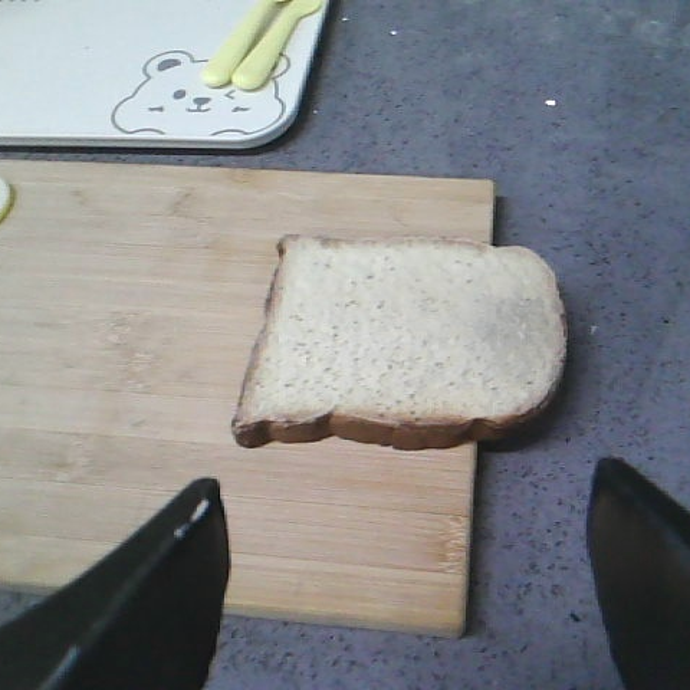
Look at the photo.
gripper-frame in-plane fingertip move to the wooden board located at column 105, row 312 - 6 in to the left and 2 in down
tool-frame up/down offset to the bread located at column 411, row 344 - 2 in down
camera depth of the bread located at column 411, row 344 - 12 in
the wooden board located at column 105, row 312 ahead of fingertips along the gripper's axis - 9 in
